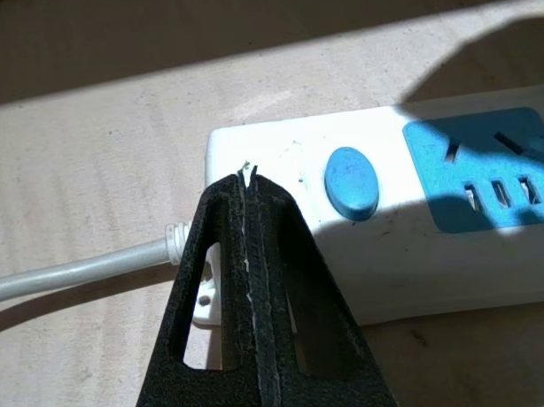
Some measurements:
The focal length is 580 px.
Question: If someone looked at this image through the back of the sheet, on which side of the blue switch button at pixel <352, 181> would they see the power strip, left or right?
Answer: left

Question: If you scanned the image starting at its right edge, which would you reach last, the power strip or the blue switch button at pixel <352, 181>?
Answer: the blue switch button

